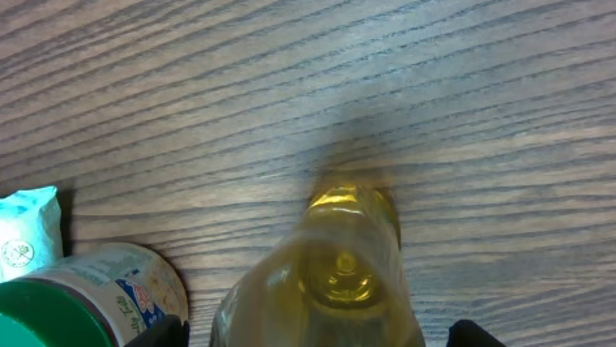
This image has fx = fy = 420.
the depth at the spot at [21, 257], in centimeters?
Approximately 19.7 cm.
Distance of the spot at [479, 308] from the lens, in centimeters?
Approximately 19.1 cm.
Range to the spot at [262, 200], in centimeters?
Approximately 20.4 cm.
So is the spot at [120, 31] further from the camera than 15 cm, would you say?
Yes.
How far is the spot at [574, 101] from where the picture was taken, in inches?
Approximately 7.0 in.
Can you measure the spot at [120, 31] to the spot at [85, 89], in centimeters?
Approximately 3.3 cm.
